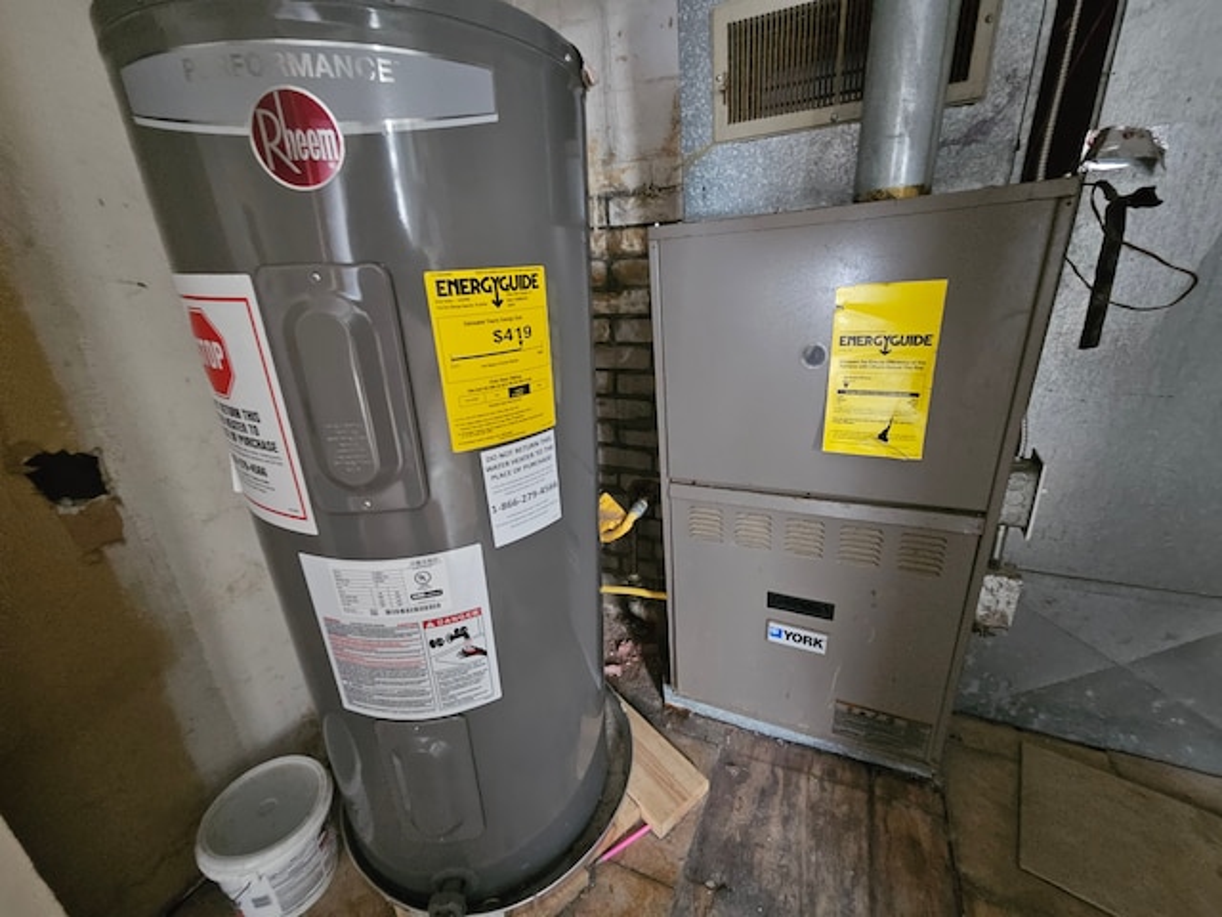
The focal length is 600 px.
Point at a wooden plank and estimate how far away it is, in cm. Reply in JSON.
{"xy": [661, 776], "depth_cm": 82.8}
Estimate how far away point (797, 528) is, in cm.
76.3
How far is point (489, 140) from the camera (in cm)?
46.6
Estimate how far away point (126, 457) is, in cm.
66.2
